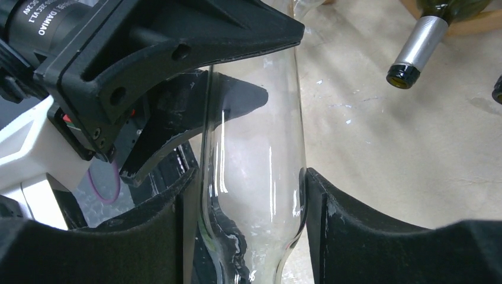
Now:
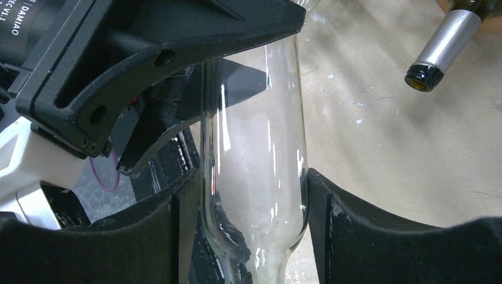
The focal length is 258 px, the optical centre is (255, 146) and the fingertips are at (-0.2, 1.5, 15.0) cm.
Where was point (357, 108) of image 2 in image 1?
[345, 110]
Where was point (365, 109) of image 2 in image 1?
[353, 110]
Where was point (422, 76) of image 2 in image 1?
[401, 74]
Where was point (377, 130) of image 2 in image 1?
[366, 129]
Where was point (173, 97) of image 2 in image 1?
[178, 109]
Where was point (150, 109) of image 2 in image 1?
[155, 120]
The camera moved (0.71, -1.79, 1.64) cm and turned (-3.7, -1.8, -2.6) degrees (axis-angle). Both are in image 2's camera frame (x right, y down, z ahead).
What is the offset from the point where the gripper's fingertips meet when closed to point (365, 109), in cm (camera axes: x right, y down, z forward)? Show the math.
In image 1: (353, 110)
Lens distortion: small
With the camera's turn undone = (353, 110) rotated by (3.7, 1.8, 2.6) degrees = (365, 97)
Disparity in y = 97 - 109 = -12 px
Pixels from centre = 97 - 146 = -49 px
Depth = (focal length * move down - pixels from centre * move ahead) / disparity = (258 * (-1.79) - (-49) * 1.64) / (-12) = (-461.82 - (-80.36)) / (-12) = -381.46 / (-12) = 31.8 cm
Right of the camera = (x - centre x) * depth / focal length = (365 - 255) * 31.8 / 258 = 13.6 cm
Down from the camera = (y - centre y) * depth / focal length = (109 - 146) * 31.8 / 258 = -4.6 cm
From the fingertips = (right, down, depth) - fingertips = (13.6, -4.6, 31.8) - (-0.2, 1.5, 15.0) = (13.8, -6.1, 16.8) cm
Between the fingers? no
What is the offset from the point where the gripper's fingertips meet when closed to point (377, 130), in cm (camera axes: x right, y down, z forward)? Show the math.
In image 1: (366, 129)
Lens distortion: small
With the camera's turn undone = (366, 129) rotated by (3.7, 1.8, 2.6) degrees = (377, 117)
Disparity in y = 117 - 130 = -13 px
Pixels from centre = 117 - 146 = -29 px
Depth = (focal length * move down - pixels from centre * move ahead) / disparity = (258 * (-1.79) - (-29) * 1.64) / (-13) = (-461.82 - (-47.56)) / (-13) = -414.26 / (-13) = 31.9 cm
Right of the camera ≈ 15.2 cm
Down from the camera ≈ -2.0 cm
From the fingertips = (right, down, depth) - fingertips = (15.2, -2.0, 31.9) - (-0.2, 1.5, 15.0) = (15.4, -3.5, 16.9) cm
Between the fingers? no
